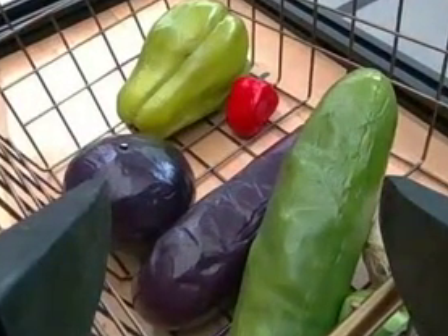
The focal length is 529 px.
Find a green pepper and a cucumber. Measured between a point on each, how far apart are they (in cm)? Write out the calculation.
Green pepper: at (184, 65), depth ≈ 33.0 cm
Cucumber: at (312, 222), depth ≈ 20.7 cm
Offset across the image ≈ 9.0 cm
Depth offset = 33.0 − 20.7 = 12.3 cm
Total distance = √(offset across the image² + depth offset²) = √(9.0² + 12.3²) = 15.2 cm
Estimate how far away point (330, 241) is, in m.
0.205
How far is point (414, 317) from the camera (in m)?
0.092
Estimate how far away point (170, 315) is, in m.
0.225
